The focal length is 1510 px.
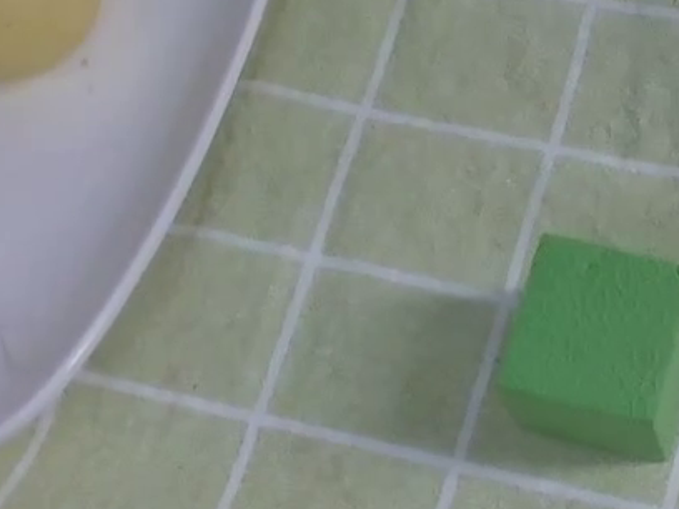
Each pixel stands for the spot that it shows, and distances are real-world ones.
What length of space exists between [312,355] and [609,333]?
8.2 centimetres

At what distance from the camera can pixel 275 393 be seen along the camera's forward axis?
35.6 centimetres

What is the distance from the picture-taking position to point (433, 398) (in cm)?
34.5

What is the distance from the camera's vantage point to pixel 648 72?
1.188 ft

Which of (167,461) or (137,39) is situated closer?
(167,461)

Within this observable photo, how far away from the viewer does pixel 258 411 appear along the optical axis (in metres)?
0.35

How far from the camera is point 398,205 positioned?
366mm

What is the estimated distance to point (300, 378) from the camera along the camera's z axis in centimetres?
35.5

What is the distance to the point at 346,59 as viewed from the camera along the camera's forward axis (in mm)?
386

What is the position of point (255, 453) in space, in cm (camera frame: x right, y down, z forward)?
(-1.9, 4.6, 35.1)

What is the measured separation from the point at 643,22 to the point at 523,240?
0.06 metres

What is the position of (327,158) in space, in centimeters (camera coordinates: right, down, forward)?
(-0.3, -2.4, 37.6)

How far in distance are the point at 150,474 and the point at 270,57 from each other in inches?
4.33

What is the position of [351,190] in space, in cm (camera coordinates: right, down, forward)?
(0.3, -1.6, 37.1)

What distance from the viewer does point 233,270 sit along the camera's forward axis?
371mm

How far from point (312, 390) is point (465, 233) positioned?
51 mm

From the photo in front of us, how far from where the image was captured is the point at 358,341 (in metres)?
0.35

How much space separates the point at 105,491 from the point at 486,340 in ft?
0.31

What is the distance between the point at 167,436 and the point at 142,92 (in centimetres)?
8.9
